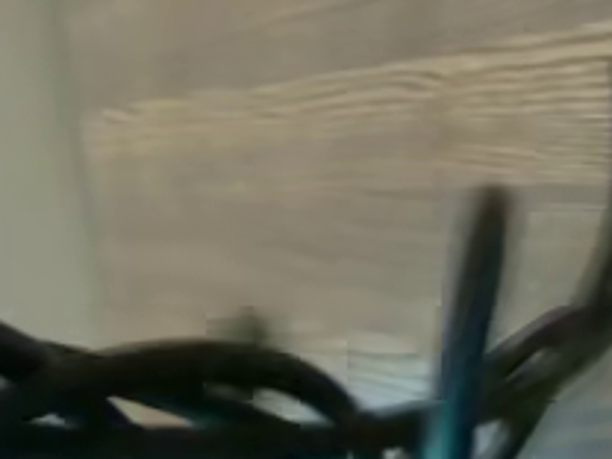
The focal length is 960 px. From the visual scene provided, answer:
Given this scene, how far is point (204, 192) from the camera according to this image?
0.746 meters

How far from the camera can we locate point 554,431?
482 millimetres

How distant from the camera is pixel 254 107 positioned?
2.185ft

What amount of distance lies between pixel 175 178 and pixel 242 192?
0.341 ft

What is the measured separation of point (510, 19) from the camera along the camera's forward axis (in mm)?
454

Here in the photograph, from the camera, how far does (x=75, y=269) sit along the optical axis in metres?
0.961

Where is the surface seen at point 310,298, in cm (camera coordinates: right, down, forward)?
(0.5, 4.6, 65.0)

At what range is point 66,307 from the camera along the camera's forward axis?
959 millimetres

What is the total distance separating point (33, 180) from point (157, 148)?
0.191 meters

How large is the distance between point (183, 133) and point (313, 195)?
0.567 ft

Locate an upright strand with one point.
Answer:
[457, 339]

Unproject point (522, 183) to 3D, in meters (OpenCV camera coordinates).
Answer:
(0.109, -0.023, 0.470)

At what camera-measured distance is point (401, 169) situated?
546mm

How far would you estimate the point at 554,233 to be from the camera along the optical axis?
0.457 meters
